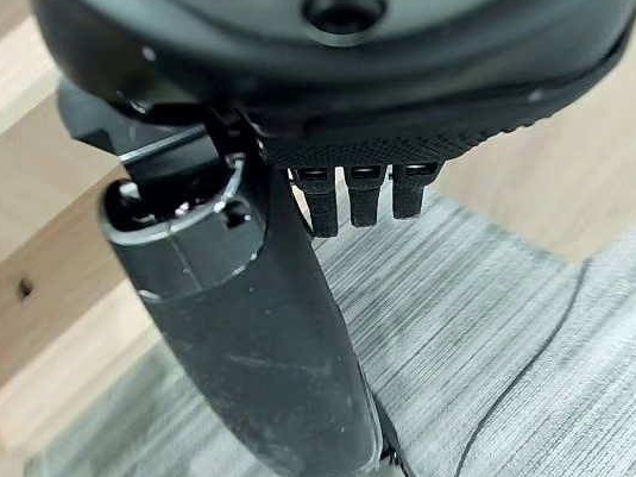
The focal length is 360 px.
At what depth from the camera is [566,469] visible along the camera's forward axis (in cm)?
47.3

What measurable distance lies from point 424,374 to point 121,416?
517mm

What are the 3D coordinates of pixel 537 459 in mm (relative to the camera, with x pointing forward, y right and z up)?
(482, 304, -306)

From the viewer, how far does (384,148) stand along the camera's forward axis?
0.068m

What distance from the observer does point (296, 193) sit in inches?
5.53

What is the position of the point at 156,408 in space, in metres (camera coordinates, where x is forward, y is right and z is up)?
(0.609, -0.276, -0.291)

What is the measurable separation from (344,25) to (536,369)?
0.612 metres

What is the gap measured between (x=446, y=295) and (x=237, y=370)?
550 millimetres

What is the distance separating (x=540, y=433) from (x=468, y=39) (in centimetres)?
61.4

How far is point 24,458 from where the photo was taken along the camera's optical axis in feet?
1.885

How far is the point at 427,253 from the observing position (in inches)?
23.68

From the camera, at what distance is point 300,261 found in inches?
2.84

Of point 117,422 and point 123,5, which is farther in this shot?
point 117,422

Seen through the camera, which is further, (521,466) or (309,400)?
(521,466)

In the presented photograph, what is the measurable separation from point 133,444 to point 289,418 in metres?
0.660

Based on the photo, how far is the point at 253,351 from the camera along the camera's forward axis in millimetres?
72

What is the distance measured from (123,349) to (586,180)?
2.197 ft

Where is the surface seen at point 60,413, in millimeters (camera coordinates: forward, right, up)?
(573, -413, -280)

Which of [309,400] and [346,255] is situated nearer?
[309,400]

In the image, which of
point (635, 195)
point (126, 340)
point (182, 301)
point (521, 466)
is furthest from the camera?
point (126, 340)

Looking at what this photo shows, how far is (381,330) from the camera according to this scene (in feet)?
1.890

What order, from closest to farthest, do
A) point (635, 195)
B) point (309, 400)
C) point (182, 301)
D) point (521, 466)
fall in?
point (182, 301)
point (309, 400)
point (635, 195)
point (521, 466)

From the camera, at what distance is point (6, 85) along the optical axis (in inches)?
11.30
